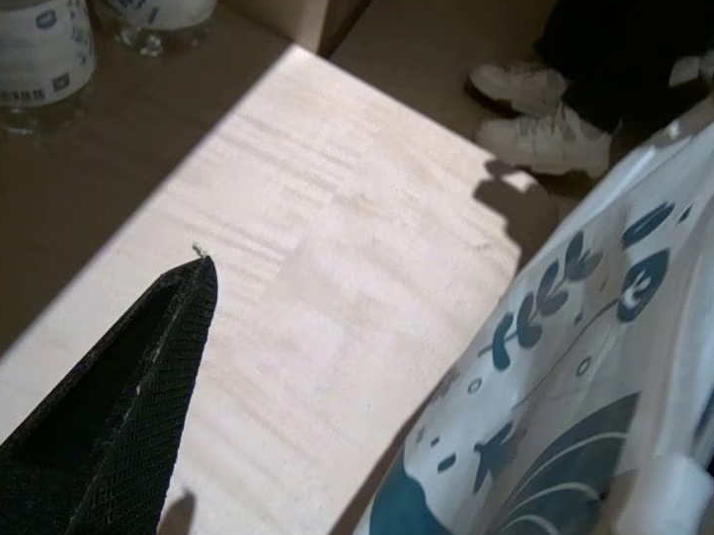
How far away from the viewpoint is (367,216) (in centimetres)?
36.8

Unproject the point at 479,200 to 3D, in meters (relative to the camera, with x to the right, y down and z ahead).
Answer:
(0.075, -0.040, 0.392)

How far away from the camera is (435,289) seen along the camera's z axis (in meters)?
0.35

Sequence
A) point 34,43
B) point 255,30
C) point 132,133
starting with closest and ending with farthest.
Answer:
point 34,43
point 132,133
point 255,30

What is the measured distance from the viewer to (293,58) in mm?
417

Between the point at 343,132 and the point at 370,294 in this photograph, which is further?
the point at 343,132

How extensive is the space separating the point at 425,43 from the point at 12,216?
29.0 cm

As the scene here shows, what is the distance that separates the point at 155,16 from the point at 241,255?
0.468 feet

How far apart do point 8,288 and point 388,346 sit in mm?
181

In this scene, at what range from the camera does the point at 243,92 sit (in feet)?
1.29

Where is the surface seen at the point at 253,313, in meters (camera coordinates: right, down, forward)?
(-0.051, 0.023, 0.323)

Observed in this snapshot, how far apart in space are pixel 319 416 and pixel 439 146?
0.633 ft

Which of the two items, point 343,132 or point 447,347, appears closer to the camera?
point 447,347

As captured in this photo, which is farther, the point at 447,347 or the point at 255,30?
the point at 255,30

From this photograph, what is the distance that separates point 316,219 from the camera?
0.36 metres

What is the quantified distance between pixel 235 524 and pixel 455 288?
16.9 cm

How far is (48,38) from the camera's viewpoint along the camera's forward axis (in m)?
0.30

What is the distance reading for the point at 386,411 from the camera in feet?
1.02

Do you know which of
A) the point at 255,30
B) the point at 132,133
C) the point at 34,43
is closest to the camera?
the point at 34,43

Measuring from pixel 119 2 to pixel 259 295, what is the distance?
178 millimetres

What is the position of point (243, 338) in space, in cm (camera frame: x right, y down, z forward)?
(-5.5, 3.5, 31.5)

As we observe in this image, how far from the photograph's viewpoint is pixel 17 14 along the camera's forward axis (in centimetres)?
28.2

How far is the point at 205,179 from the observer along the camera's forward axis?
357mm
